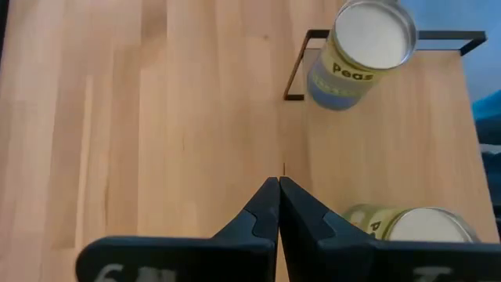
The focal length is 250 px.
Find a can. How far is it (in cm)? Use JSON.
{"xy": [369, 46], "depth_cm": 20.5}
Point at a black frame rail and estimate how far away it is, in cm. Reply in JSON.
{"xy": [477, 37], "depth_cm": 28.0}
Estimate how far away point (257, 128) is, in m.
0.44
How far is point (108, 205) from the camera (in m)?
0.40
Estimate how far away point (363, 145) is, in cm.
28.4
